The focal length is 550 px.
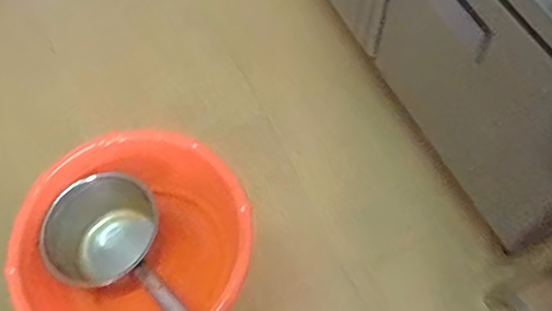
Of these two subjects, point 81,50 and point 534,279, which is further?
point 81,50

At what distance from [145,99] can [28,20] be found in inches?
20.56

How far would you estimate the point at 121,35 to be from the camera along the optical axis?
6.450ft

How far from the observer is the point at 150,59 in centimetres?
193.9

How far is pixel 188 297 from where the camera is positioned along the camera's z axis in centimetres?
72.7

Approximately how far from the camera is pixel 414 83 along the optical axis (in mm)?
1426

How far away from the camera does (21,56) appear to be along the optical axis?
74.88 inches

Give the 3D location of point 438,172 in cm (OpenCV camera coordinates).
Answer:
(42.6, 4.5, 147.5)

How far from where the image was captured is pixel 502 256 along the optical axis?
1369 millimetres

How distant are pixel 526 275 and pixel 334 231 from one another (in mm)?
480

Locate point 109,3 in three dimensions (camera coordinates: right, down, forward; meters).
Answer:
(-0.601, -0.548, 2.006)

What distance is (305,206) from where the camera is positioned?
61.27 inches

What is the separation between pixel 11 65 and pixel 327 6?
1092 mm

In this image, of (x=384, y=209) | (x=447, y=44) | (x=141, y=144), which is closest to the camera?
(x=141, y=144)

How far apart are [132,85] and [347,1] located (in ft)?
2.607

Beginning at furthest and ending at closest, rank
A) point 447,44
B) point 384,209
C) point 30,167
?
point 30,167
point 384,209
point 447,44

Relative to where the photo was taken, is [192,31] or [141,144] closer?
[141,144]

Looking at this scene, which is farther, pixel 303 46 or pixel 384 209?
pixel 303 46

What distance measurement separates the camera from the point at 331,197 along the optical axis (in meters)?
1.552

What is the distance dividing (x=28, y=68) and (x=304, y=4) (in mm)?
969

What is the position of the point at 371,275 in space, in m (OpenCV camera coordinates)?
(0.252, 0.317, 1.466)

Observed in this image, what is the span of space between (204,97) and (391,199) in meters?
0.732

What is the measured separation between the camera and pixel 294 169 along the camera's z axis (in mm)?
1601
